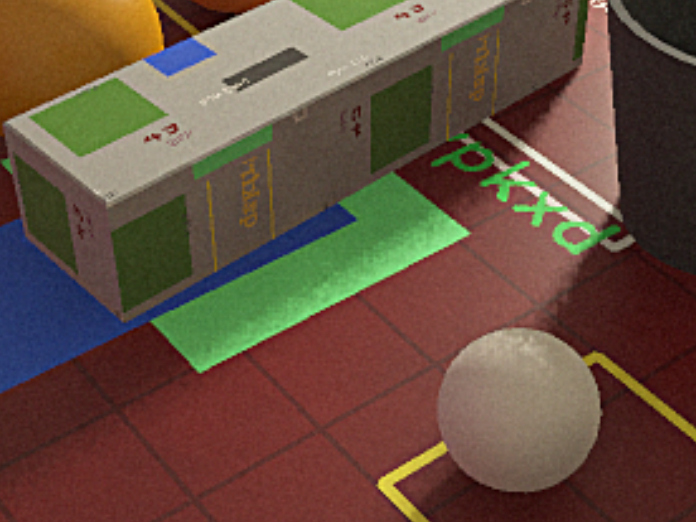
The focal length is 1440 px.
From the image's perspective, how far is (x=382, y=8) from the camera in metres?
0.438

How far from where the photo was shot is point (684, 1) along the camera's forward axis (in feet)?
1.373

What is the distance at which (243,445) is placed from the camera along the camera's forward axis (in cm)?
36.2

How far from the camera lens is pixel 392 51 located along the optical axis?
420 millimetres

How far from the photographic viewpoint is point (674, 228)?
1.310ft

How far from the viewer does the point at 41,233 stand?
41.1cm

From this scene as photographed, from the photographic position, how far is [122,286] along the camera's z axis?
0.386 metres

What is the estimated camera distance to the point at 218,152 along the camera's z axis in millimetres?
386

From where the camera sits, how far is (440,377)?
379 millimetres
